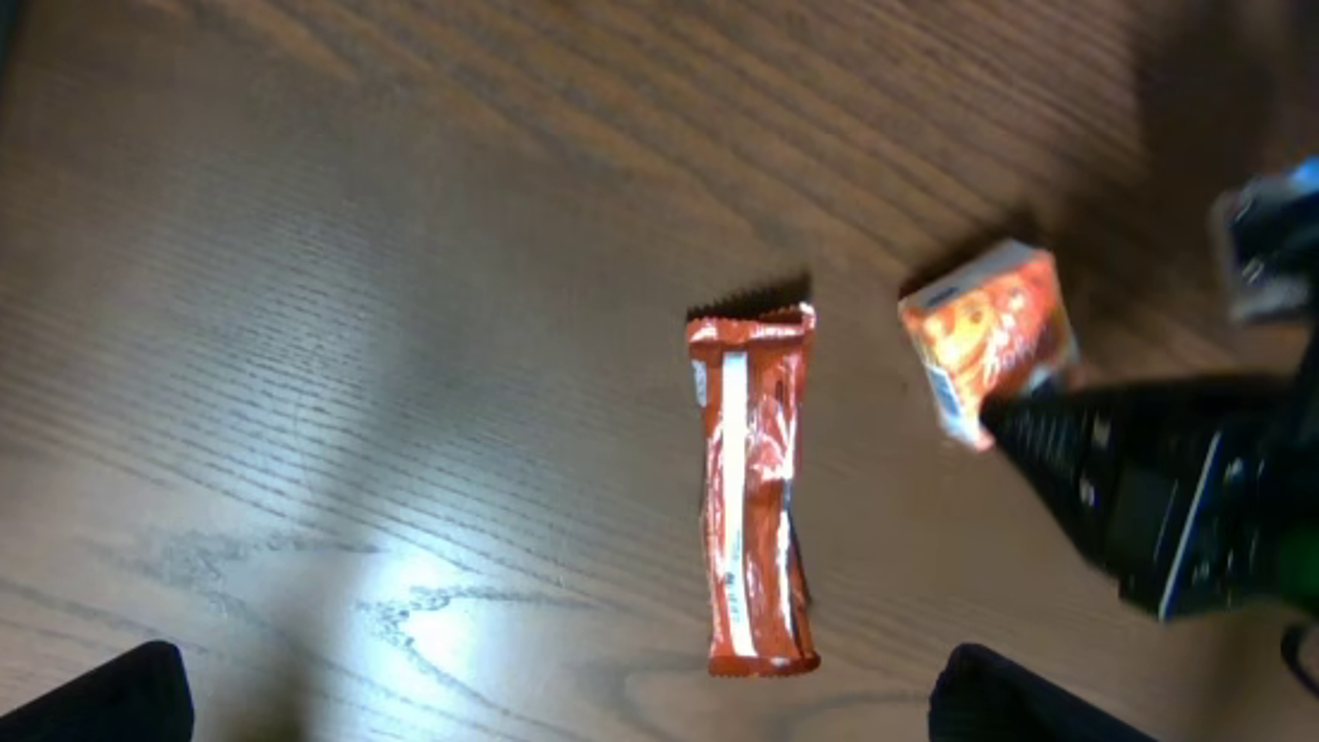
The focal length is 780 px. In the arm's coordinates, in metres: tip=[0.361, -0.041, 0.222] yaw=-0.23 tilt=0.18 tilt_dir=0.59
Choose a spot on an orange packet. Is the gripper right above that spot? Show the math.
Orange packet: pixel (748, 350)
Where the gripper would land: (485, 314)
Gap right in the picture ≈ 0.106 m
Gap up in the picture ≈ -0.012 m
Picture right, in the arm's axes = (cos(yaw), sin(yaw)) = (cos(-0.23), sin(-0.23)) = (0.974, -0.228)
Picture up, in the arm's axes = (-sin(yaw), cos(yaw)) = (0.228, 0.974)
Move = gap right · picture right + gap up · picture up = 0.106 · (0.974, -0.228) + (-0.012) · (0.228, 0.974) = (0.101, -0.036) m
Target = tip + move = (0.361, -0.041) + (0.101, -0.036) = (0.462, -0.077) m
Distance to move = √(0.101² + (-0.036)²) = 0.107 m
Lined up (within 0.02 m)? 0.107 ≥ 0.02, so no
